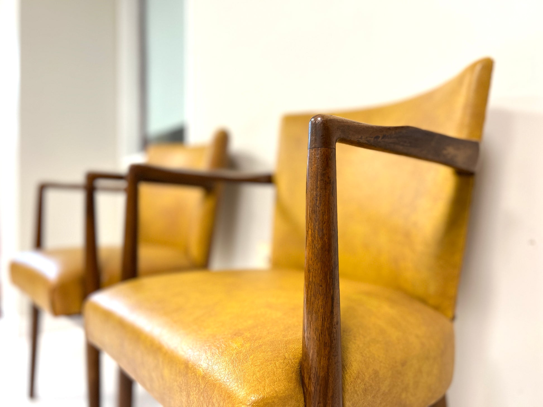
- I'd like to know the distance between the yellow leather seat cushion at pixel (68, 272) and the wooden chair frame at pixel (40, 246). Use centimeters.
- Roughly 54.9 cm in a straight line.
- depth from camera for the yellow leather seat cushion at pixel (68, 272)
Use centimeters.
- Roughly 138.7 cm from the viewpoint.
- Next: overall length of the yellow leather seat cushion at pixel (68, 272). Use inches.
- I'd guess 17.8 in.
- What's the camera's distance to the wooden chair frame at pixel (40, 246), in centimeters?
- The wooden chair frame at pixel (40, 246) sits about 186.6 cm away.
